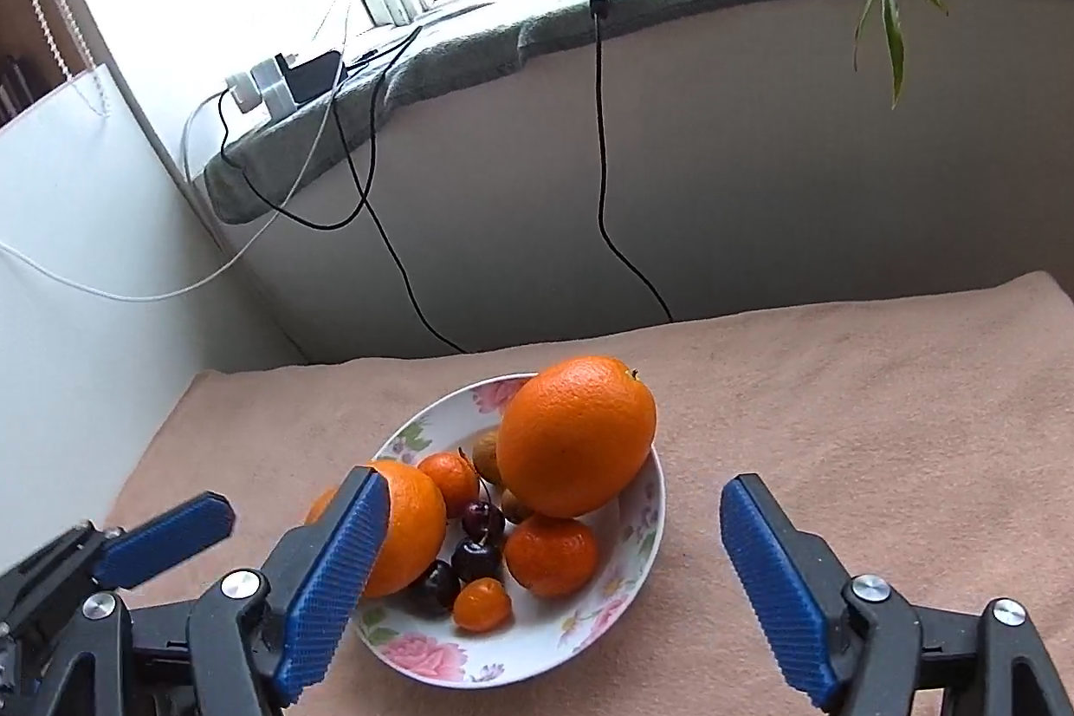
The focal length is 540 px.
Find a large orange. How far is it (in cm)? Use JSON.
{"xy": [578, 431], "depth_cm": 21.1}
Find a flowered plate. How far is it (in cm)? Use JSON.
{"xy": [544, 634], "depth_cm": 20.7}
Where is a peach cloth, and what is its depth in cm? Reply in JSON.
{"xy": [958, 442], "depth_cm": 20.7}
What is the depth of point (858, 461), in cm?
22.7
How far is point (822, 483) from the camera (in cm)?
22.8
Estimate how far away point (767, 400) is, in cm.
27.4
